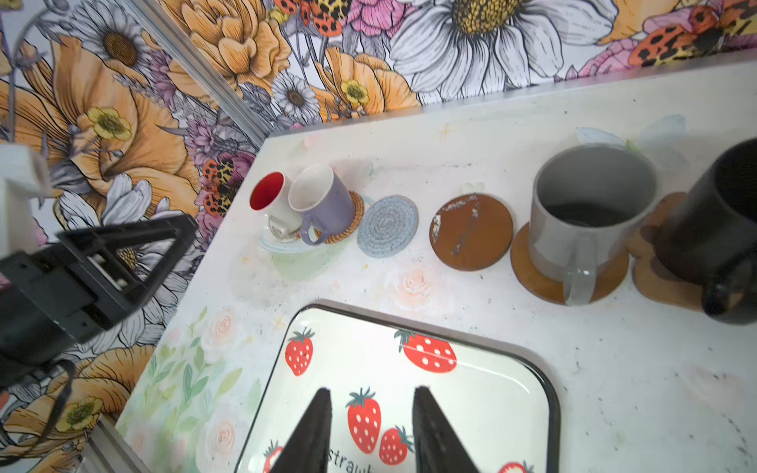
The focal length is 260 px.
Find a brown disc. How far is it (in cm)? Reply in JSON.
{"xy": [471, 224], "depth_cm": 36.8}
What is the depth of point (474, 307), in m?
0.333
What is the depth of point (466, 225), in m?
0.371
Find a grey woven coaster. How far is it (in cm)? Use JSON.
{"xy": [387, 227], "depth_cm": 43.5}
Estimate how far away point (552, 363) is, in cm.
27.8
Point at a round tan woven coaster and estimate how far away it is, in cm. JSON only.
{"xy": [335, 239], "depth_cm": 47.5}
